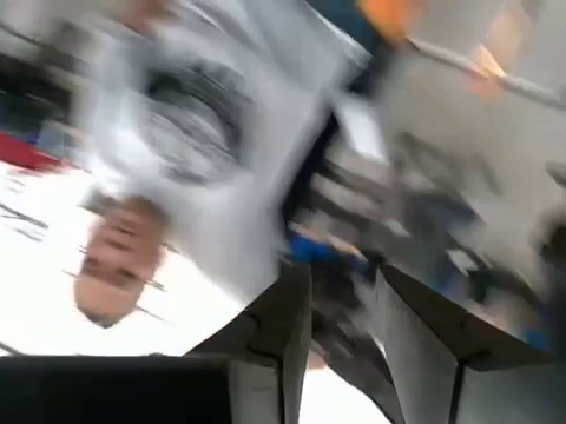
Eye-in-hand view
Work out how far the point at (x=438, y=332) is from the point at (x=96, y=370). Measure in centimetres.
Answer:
5.3 cm.
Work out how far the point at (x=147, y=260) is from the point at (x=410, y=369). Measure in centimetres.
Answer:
74.0 cm.
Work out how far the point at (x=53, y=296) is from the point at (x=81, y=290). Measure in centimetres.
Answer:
286.3 cm.
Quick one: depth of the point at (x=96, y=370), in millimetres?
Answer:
36 mm.
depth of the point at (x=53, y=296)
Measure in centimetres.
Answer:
314.1 cm.
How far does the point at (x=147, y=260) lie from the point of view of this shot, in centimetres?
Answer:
75.8 cm.
